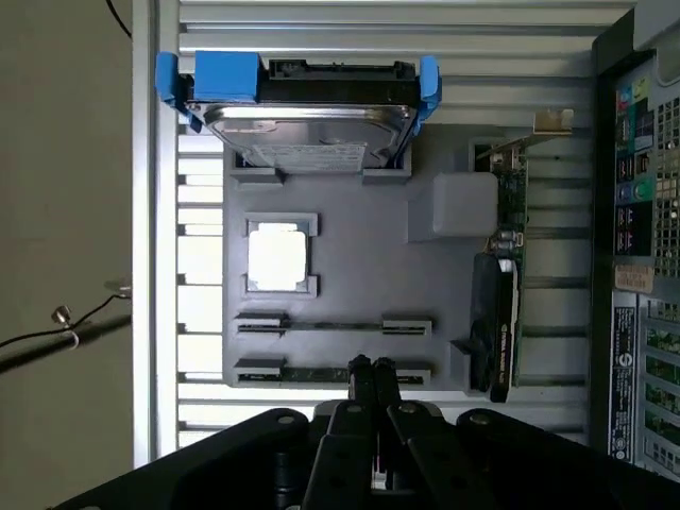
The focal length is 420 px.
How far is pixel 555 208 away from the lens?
328mm

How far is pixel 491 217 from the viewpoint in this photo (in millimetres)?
182

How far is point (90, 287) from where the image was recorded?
120.2 centimetres

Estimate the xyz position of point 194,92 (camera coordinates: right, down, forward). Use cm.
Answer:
(-5.8, -6.8, 16.8)

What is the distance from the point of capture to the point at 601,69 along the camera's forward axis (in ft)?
0.990

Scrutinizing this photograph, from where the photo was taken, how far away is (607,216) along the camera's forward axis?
12.20 inches

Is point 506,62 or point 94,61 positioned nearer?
point 506,62

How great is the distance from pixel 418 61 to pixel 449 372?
0.799ft

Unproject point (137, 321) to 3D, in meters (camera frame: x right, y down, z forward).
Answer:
(-0.162, 0.049, 0.334)

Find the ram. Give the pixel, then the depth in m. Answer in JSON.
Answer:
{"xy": [313, 374], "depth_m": 0.319}

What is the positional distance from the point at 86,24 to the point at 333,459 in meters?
1.502

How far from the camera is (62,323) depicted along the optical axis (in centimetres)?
52.6

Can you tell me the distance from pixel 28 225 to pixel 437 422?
145.3cm

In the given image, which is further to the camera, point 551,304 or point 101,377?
point 101,377

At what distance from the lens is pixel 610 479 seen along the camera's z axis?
0.078m

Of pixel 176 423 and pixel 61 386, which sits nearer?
pixel 176 423

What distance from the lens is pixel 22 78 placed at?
1205mm

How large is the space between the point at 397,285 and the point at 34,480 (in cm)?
141.2
